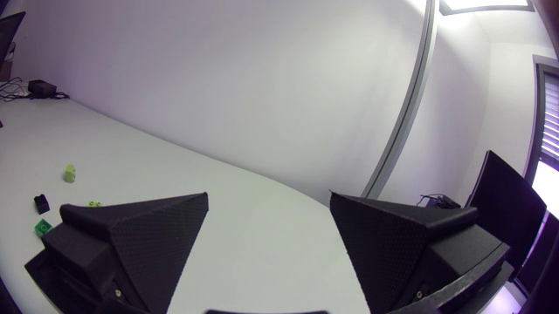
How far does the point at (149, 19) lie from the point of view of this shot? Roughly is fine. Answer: 61 centimetres
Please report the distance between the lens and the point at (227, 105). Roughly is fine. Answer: 77 centimetres
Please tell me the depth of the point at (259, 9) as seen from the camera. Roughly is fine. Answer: 67 centimetres
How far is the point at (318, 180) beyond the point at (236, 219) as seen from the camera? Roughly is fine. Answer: 43 centimetres
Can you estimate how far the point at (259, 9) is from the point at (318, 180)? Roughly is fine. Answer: 81 centimetres
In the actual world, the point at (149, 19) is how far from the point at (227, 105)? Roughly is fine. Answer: 55 centimetres
